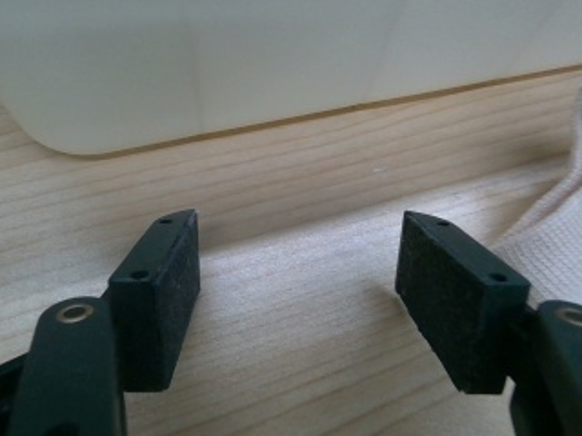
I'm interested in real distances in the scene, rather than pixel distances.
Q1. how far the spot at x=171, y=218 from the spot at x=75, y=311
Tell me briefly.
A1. Roughly 1.2 inches.

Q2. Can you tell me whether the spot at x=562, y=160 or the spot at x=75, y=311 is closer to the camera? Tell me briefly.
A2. The spot at x=75, y=311 is nearer.

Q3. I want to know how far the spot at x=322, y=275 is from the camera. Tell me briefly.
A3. Somewhere near 4.5 inches.

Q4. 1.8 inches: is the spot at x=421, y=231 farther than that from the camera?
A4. yes

